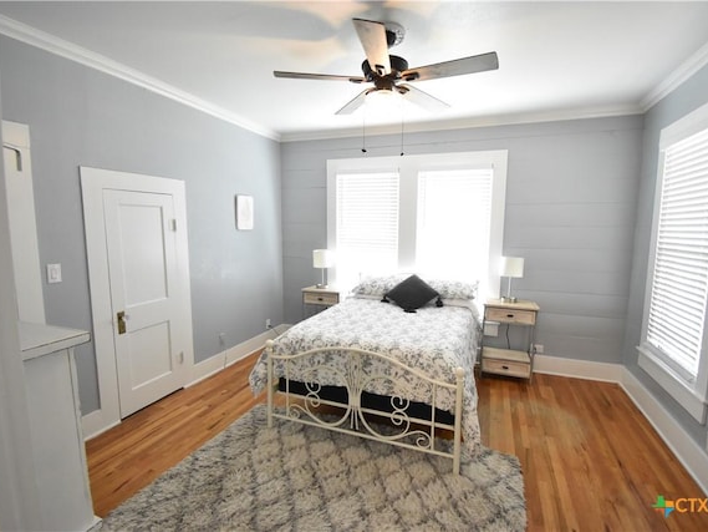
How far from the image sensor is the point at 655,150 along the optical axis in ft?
9.57

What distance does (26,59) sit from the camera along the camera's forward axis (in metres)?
2.16

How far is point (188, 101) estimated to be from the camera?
126 inches

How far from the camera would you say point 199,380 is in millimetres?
3496

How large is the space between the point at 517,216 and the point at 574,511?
2.60 metres

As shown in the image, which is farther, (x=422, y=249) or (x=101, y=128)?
(x=422, y=249)

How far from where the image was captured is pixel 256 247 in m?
4.27

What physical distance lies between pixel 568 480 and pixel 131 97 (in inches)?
162

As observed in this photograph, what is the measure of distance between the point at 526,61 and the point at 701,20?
0.90 m

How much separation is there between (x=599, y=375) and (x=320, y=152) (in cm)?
399

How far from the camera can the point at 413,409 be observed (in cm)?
236

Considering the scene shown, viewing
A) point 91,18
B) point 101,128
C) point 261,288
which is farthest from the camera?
point 261,288

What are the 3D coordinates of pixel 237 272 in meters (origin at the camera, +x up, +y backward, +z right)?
(-0.07, -3.98, -1.33)

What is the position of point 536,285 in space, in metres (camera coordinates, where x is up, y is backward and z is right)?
(-0.21, -3.61, 1.93)

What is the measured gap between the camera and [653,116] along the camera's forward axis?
2964 mm

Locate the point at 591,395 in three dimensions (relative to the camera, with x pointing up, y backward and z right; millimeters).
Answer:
(-1201, -3170, 2210)

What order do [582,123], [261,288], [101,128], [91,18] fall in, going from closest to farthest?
[91,18]
[101,128]
[582,123]
[261,288]

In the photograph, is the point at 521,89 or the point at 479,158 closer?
the point at 521,89

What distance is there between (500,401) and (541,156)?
2.46 meters

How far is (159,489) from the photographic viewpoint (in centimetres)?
206

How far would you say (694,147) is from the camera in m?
2.32

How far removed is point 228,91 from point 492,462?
11.7 feet

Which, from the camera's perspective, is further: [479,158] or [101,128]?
[479,158]
